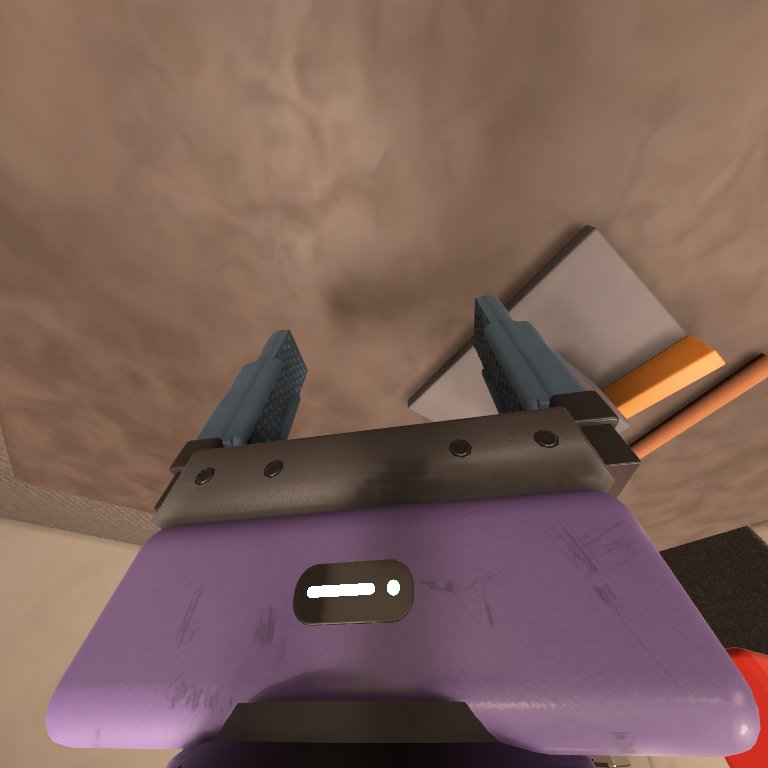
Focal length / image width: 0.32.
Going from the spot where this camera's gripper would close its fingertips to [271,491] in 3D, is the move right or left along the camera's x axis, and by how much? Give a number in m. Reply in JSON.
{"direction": "left", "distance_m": 0.024}

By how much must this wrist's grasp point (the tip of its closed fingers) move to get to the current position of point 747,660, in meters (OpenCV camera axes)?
(0.118, 0.115, -0.060)

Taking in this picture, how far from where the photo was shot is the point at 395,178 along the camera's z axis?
6.21 inches

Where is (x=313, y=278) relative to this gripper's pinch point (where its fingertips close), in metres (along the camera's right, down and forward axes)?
(-0.048, -0.047, 0.042)

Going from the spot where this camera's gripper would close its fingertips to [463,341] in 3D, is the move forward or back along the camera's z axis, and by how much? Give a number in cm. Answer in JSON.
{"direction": "forward", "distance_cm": 7.4}

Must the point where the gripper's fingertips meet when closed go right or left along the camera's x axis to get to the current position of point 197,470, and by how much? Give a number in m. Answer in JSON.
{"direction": "left", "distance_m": 0.046}

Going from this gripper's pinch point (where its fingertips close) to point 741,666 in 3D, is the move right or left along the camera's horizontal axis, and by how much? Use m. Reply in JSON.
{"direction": "right", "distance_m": 0.116}

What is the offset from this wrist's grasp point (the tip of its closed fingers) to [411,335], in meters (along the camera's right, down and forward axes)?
(0.022, -0.013, 0.070)

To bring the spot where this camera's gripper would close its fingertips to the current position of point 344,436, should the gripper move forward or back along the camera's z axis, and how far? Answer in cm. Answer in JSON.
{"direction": "back", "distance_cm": 8.2}

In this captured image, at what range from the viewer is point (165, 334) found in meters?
0.22

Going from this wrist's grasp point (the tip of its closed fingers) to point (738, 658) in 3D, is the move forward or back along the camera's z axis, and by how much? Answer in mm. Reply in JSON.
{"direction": "back", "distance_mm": 59}

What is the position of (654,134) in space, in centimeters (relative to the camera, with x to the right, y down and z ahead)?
(14.0, -12.9, 14.6)

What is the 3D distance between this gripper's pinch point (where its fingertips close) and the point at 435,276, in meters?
0.07

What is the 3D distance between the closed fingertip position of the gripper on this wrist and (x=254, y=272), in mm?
109

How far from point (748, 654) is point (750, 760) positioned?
0.03 m

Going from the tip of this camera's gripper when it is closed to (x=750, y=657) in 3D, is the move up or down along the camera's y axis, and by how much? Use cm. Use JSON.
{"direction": "down", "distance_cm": 11.4}

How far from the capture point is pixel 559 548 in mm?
43

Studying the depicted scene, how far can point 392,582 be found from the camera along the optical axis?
0.04 metres
